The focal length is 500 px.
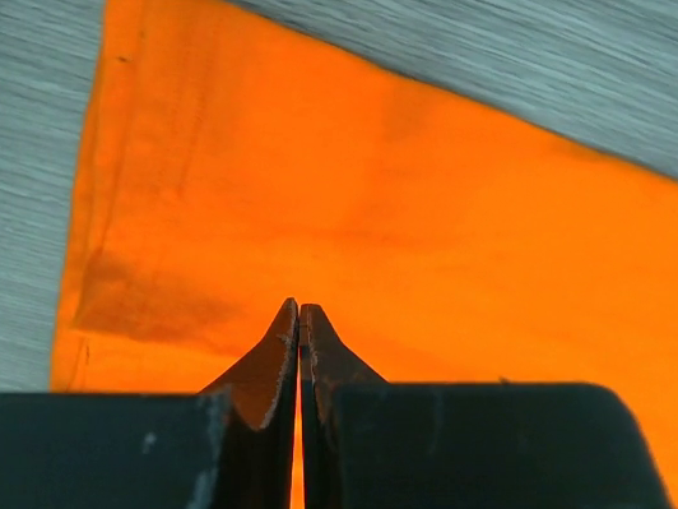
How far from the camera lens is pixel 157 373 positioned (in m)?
0.201

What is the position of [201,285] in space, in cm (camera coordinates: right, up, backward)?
(-5.2, -1.2, -18.7)

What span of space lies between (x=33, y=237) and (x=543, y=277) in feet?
0.629

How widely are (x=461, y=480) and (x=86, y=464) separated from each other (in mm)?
24

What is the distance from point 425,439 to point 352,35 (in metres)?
0.149

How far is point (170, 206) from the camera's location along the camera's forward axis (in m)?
0.175

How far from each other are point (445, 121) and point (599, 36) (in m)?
0.054

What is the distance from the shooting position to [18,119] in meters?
0.163

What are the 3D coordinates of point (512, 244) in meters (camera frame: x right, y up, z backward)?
(0.063, 0.004, -0.186)

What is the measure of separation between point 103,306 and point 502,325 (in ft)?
0.506

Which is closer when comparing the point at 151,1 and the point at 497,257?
the point at 151,1

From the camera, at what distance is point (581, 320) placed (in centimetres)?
19.9

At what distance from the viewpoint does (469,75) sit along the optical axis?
165 mm

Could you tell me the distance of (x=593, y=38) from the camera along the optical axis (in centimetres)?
16.2

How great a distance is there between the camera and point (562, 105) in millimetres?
170

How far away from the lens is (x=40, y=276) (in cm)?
18.6

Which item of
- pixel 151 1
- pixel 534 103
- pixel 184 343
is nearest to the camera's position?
pixel 151 1

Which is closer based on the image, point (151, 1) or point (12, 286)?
point (151, 1)

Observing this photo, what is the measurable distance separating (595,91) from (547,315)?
0.273ft

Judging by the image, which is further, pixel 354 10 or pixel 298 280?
pixel 298 280

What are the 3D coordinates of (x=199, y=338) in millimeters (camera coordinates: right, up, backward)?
(-55, -33, -195)

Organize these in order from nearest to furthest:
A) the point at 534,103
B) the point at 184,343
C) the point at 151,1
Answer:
1. the point at 151,1
2. the point at 534,103
3. the point at 184,343

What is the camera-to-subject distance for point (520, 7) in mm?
157
